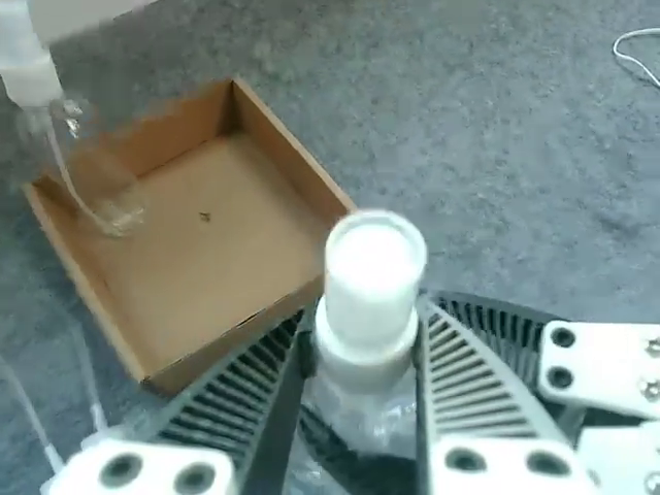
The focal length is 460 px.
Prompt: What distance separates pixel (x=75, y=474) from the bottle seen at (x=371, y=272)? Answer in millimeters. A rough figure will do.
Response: 59 millimeters

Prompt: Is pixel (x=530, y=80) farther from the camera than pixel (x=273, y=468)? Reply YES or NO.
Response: YES

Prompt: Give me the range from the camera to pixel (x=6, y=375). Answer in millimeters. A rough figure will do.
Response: 261 millimeters

